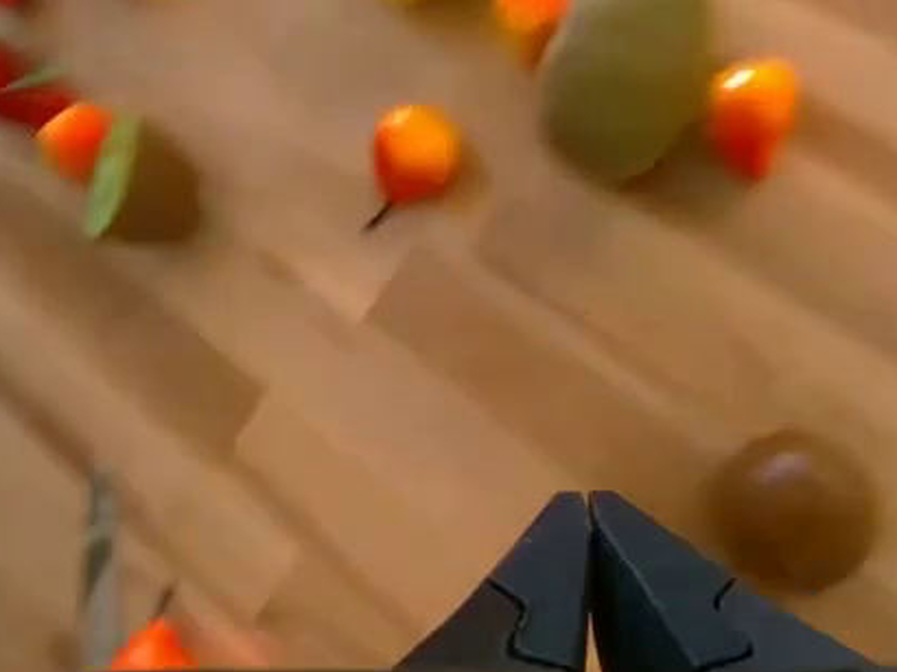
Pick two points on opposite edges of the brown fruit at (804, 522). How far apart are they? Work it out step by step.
Actual size ~ 5.1 cm
Edge pixels: (735, 453), (852, 570)
Size in the image = sqrt((852 - 735)**2 + (570 - 453)**2) = 165 px
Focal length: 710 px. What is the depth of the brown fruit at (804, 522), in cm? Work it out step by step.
Distance from the camera = focal length * actual size / size in the image = 710 * 5.1 / 165 = 21.9 cm
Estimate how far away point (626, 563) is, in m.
0.079
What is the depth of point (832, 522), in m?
0.219
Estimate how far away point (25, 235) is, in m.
0.320
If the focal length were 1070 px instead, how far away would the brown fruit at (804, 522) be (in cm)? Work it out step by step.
Distance from the camera = focal length * actual size / size in the image = 1070 * 5.1 / 165 = 33.1 cm
